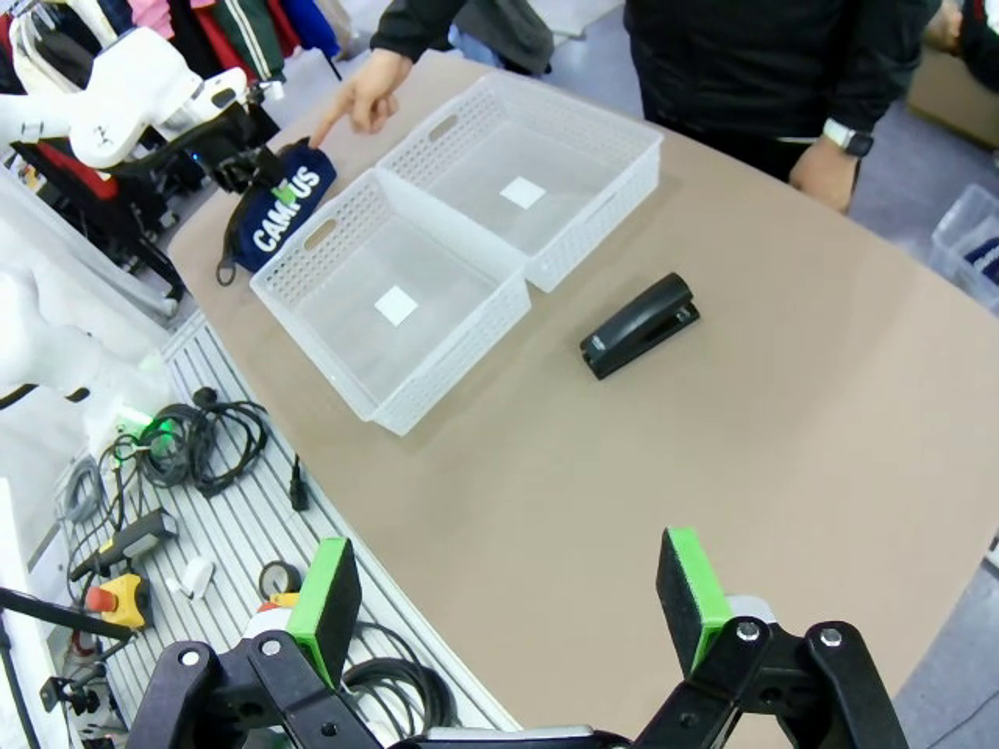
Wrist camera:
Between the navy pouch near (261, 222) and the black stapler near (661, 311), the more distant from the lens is the navy pouch.
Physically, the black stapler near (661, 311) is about 116 mm in length.
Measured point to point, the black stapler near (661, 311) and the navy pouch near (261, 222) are 564 mm apart.
